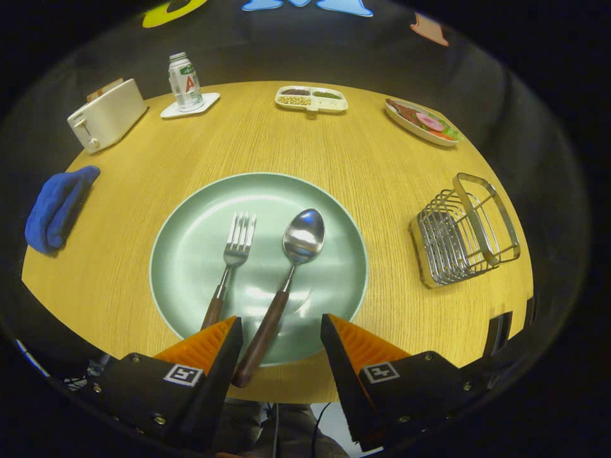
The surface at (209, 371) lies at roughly 7 cm from the camera.
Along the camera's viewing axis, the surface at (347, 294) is 17 cm out.
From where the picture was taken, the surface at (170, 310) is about 14 cm away.
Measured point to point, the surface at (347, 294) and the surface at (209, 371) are 14 cm apart.
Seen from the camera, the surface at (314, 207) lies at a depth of 22 cm.
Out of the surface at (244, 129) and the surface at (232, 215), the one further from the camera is the surface at (244, 129).
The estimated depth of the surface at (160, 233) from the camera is 16 cm.
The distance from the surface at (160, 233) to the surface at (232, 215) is 8 cm.
